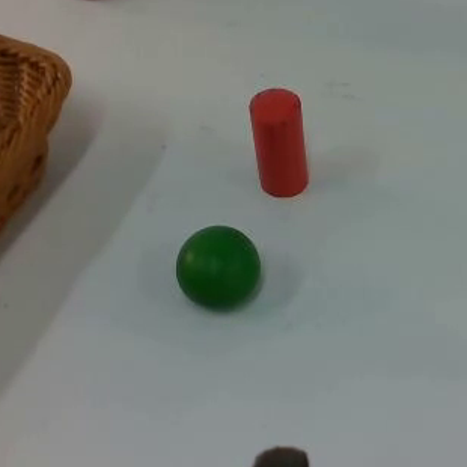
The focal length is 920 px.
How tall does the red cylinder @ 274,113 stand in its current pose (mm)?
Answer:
61
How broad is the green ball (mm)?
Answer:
43
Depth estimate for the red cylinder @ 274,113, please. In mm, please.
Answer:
506
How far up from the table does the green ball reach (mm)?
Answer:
37
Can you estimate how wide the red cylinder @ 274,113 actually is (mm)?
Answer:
27
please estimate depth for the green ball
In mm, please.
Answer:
470
